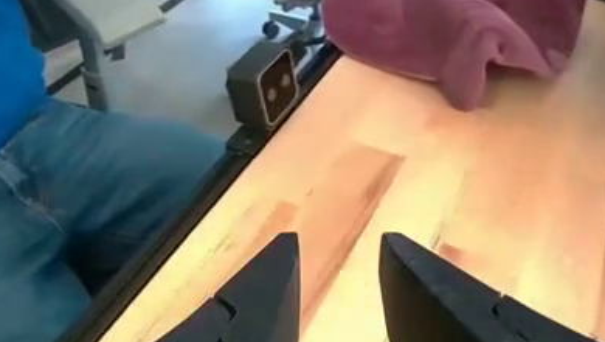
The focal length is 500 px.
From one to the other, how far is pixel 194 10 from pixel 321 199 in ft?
7.158

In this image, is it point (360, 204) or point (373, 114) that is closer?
point (360, 204)

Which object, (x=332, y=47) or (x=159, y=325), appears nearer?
(x=159, y=325)

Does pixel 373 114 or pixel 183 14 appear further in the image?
pixel 183 14

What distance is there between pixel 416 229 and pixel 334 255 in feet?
0.170

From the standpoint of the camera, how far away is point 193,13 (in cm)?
227.7

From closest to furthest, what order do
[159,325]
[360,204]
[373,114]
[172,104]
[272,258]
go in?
[272,258] → [159,325] → [360,204] → [373,114] → [172,104]

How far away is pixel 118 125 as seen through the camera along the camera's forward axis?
27.21 inches

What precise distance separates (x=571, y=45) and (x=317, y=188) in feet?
0.780

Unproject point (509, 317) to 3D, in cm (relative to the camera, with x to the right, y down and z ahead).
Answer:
(2.8, 2.0, 6.7)

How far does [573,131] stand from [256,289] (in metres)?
0.333

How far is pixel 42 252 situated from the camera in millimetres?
563

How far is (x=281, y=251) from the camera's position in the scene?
94mm

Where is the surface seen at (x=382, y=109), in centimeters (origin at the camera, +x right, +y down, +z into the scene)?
(6.0, -4.6, 37.8)

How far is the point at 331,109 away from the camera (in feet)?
1.255

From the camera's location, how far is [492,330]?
64 mm

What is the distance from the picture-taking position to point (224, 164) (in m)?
0.351

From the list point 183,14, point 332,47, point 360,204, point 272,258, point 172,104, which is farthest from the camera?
point 183,14

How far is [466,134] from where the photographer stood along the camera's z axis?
0.352m

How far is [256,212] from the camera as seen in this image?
0.318 metres

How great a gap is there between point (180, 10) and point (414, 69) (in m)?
2.134

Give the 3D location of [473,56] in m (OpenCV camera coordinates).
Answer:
(0.118, -0.079, 0.346)

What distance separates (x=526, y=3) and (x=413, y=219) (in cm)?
22.5
